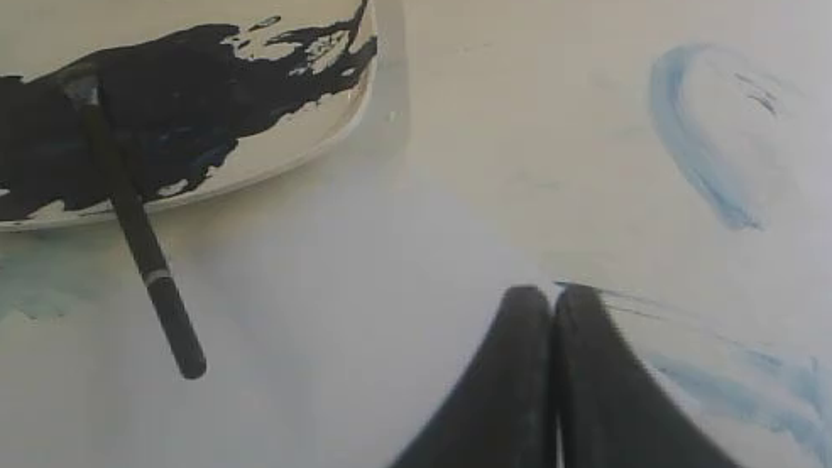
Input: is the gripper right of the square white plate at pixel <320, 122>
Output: yes
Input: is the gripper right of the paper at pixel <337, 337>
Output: yes
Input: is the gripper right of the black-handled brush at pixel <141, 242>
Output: yes
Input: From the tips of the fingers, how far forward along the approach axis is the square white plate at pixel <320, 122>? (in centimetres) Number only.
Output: 29.9
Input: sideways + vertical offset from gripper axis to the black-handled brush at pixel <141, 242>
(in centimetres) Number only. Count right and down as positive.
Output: [-16.3, 9.3]
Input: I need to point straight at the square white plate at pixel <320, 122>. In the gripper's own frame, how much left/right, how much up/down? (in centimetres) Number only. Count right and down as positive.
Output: [-10.7, 7.2]
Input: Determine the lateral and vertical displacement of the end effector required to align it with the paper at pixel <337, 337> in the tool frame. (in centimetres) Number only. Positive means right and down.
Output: [-7.5, 11.2]
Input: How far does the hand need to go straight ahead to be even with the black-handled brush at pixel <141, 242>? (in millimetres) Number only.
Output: 211
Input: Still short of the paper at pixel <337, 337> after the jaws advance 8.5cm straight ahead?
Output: yes
